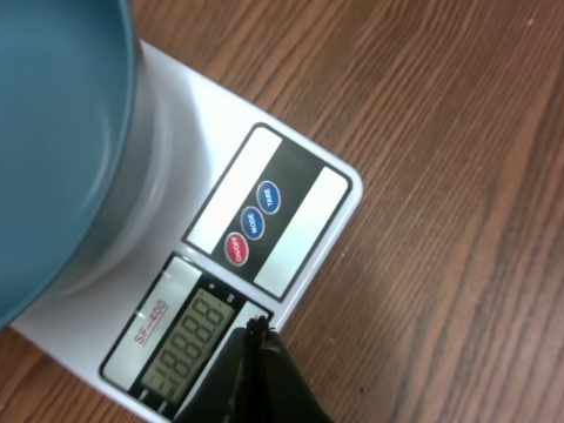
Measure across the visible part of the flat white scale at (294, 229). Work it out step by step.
Physical span ≈ 15.2 cm
Edge pixels: (96, 388), (258, 110)
Span in the image = √((258 − 96)² + (388 − 110)²) = 322 px
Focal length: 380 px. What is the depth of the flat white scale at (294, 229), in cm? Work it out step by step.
Depth = focal length × physical span / span in the image = 380 × 15.2 / 322 = 17.9 cm
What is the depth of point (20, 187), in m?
0.166
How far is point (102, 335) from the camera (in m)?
0.177
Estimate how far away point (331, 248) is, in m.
0.195
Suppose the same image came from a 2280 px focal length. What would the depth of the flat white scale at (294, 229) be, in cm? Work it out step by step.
Depth = focal length × physical span / span in the image = 2280 × 15.2 / 322 = 107.6 cm
